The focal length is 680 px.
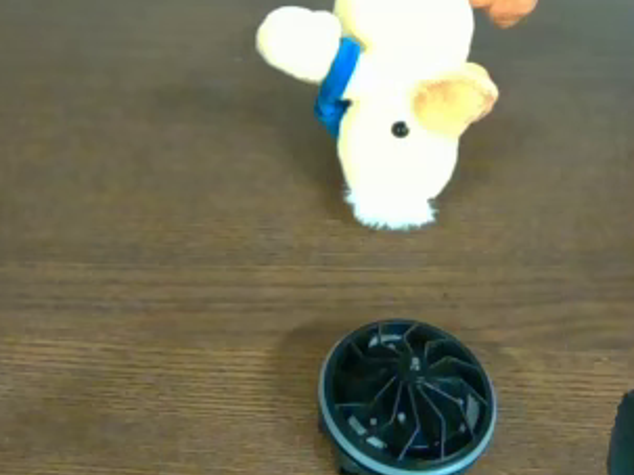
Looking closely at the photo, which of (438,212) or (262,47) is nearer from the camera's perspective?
(262,47)

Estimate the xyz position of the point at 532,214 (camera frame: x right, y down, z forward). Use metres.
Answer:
(0.090, -0.010, 0.288)

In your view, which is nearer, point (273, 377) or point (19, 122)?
point (273, 377)

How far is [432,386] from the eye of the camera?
0.20 metres

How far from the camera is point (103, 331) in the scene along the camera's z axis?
24.1 centimetres

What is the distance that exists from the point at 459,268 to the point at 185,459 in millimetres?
123

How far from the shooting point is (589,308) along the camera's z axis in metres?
0.26

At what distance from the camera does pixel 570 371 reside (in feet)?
0.78

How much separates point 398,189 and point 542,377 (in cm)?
8.5

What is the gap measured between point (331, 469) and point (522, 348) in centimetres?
8.1

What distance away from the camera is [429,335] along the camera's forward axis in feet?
0.71

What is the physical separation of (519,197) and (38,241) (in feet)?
0.66

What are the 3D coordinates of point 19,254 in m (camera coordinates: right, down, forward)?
(-0.116, 0.006, 0.263)

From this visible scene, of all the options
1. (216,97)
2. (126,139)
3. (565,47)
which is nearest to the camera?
(126,139)

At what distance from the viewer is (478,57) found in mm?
368

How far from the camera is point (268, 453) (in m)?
0.21

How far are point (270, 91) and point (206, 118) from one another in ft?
0.12

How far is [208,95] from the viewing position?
33.8 cm

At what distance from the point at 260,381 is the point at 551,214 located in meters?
0.14

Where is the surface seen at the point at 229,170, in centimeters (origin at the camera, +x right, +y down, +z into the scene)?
(-3.9, -3.0, 30.0)

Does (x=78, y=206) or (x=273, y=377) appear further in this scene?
(x=78, y=206)

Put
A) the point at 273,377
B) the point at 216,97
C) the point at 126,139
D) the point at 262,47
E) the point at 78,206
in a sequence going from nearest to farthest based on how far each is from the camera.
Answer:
the point at 273,377
the point at 262,47
the point at 78,206
the point at 126,139
the point at 216,97

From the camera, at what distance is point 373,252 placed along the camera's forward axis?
27.0cm
